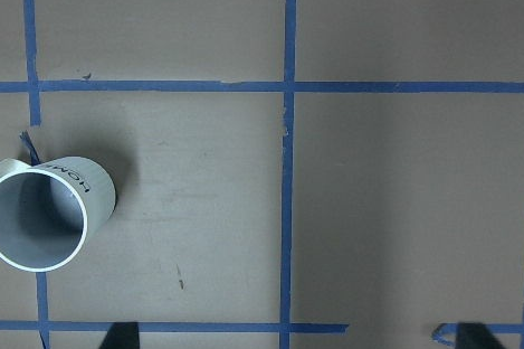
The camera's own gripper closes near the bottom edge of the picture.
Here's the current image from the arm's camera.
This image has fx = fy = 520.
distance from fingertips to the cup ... 38.6 centimeters.
